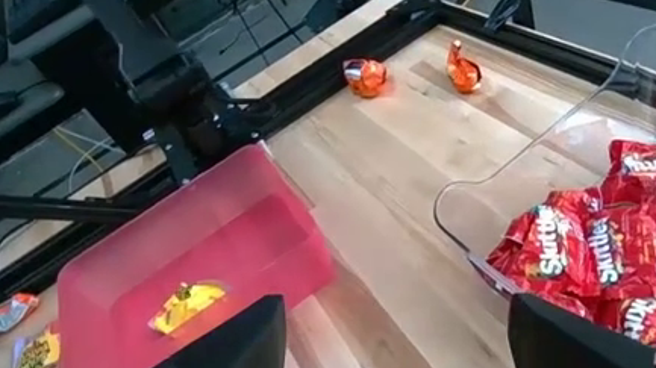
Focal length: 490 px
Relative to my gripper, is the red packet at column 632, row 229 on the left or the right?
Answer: right
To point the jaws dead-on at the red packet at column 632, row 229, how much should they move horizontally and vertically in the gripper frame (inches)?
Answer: 7.1 right and 2.5 down
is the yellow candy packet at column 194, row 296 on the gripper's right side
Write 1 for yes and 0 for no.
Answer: 0
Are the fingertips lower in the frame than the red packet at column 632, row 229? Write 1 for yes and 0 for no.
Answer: 1
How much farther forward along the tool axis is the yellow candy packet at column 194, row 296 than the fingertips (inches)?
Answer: 13.1
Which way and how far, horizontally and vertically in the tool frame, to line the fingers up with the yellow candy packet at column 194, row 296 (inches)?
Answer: 6.8 left and 6.9 down
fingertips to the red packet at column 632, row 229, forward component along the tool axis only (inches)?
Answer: 8.9
